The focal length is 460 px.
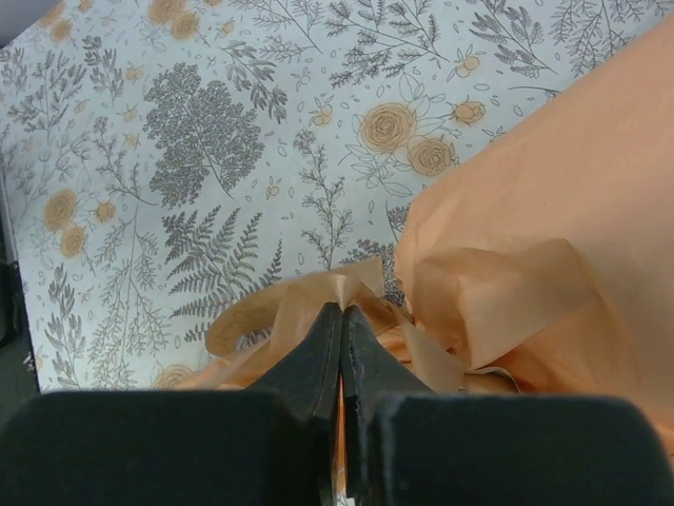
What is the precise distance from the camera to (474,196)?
0.639 ft

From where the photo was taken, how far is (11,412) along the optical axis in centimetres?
36.0

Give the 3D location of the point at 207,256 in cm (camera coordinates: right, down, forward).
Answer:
(-9.6, 0.3, 34.0)

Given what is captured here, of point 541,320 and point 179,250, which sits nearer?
point 541,320

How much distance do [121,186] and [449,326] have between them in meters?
0.313

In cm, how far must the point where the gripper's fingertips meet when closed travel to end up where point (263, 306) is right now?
14.5

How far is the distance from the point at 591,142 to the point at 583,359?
0.082 meters

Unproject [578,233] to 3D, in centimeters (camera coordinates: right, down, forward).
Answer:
(8.1, -0.7, 15.0)

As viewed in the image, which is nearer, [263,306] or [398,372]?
[398,372]

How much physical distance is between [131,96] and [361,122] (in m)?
0.234

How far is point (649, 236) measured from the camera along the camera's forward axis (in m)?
0.138

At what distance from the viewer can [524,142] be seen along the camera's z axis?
0.190 m

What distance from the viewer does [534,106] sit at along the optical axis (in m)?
0.287

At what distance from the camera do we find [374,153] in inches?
12.49

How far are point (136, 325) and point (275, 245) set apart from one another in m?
0.125

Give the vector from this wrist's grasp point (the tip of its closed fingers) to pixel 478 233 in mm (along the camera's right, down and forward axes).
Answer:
(55, -28, 33)

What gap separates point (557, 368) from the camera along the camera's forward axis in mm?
188

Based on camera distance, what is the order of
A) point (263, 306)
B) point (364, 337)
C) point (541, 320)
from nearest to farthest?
point (364, 337) → point (541, 320) → point (263, 306)

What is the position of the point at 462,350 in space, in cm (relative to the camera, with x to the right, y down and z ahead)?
(5.8, 4.5, 21.0)

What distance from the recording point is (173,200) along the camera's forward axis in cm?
36.8

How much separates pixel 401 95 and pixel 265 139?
0.354ft

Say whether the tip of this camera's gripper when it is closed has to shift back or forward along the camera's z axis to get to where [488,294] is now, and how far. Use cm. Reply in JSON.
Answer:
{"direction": "forward", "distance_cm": 3.3}

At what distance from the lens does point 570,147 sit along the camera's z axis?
0.172 metres

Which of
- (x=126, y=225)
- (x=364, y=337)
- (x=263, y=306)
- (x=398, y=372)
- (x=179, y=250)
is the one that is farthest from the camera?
(x=126, y=225)

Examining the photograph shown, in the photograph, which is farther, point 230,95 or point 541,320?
point 230,95

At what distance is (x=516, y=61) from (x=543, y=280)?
0.650 ft

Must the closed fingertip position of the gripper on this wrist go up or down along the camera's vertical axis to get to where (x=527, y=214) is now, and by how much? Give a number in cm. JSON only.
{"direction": "up", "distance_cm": 3.4}
